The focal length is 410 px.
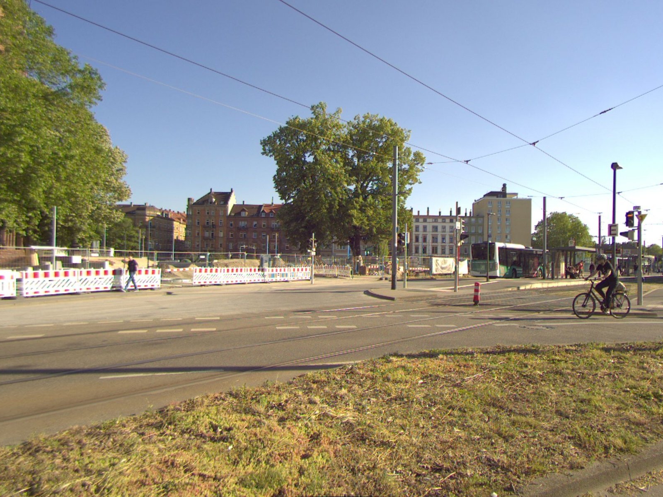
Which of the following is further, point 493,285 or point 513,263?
point 513,263

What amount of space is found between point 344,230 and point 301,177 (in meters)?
8.56

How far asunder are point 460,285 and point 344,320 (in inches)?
598

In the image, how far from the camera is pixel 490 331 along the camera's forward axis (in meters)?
8.42

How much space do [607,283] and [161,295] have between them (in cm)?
1567

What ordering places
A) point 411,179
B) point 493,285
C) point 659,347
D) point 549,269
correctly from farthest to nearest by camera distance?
point 411,179, point 549,269, point 493,285, point 659,347

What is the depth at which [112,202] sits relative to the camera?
45078 mm

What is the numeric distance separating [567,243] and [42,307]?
36858mm

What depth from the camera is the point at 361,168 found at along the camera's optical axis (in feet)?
181

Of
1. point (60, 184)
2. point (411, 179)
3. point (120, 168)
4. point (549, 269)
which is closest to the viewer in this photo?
point (60, 184)

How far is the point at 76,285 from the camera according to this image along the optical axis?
59.7ft

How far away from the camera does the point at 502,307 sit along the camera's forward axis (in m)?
13.0

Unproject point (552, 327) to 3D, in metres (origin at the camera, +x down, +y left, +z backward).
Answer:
(1.68, -4.90, -8.86)

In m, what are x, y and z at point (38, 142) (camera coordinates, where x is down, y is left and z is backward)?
(-5.96, 17.06, -24.40)

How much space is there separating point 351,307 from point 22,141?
22457 mm

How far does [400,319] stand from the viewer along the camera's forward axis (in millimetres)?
10072

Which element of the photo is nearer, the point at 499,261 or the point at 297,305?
the point at 297,305

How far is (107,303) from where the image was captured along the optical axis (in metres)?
13.5

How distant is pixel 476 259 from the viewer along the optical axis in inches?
1379

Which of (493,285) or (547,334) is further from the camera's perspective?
(493,285)

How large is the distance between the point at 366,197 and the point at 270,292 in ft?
105

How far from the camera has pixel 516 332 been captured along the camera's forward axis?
26.9 feet

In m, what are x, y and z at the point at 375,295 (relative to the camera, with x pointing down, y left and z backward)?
(1.86, -1.84, -16.98)
